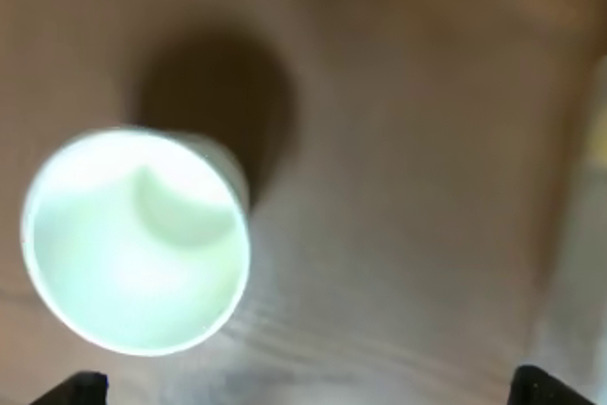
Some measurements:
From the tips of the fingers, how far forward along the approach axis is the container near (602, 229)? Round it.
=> 16cm more.
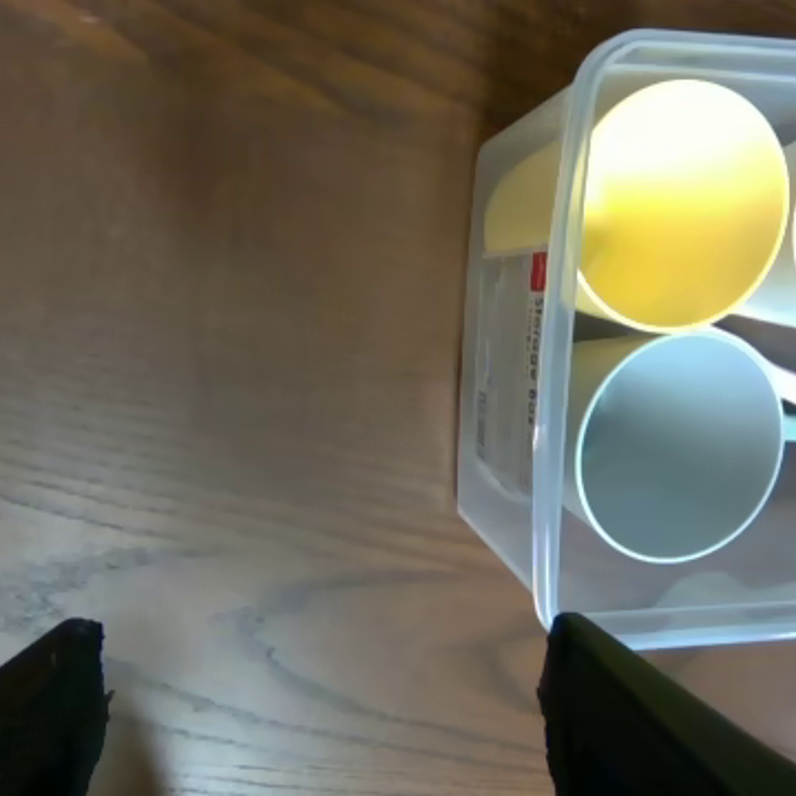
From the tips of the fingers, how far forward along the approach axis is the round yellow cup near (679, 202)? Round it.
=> 19cm more.
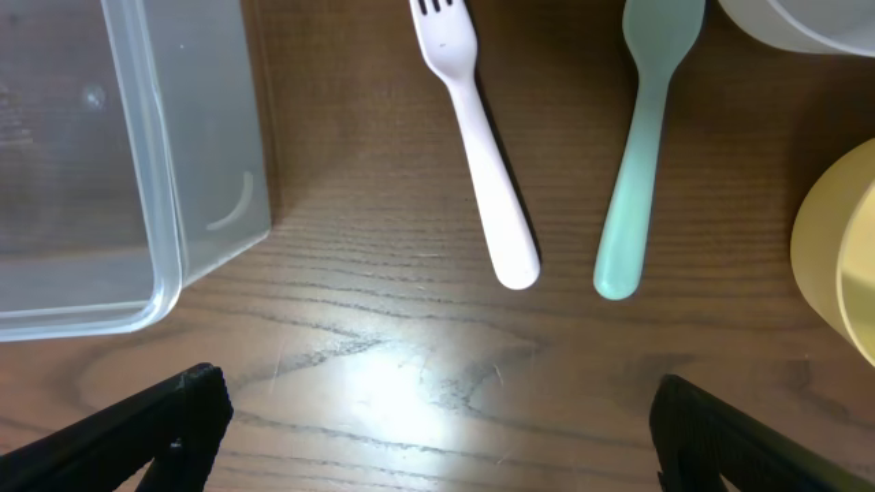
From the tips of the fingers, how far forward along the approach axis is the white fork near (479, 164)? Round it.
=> 14cm more.
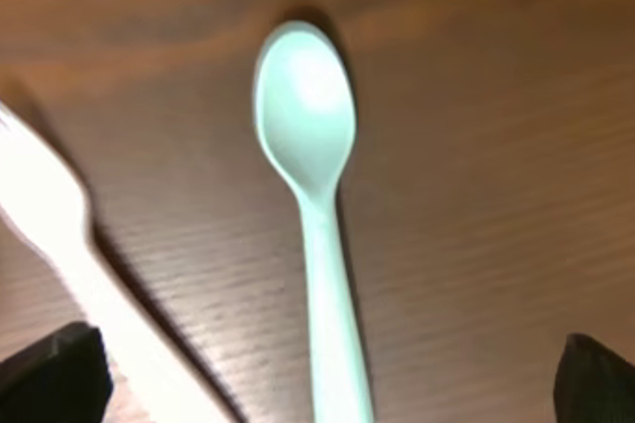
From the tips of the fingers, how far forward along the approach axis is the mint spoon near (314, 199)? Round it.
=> 11cm more.
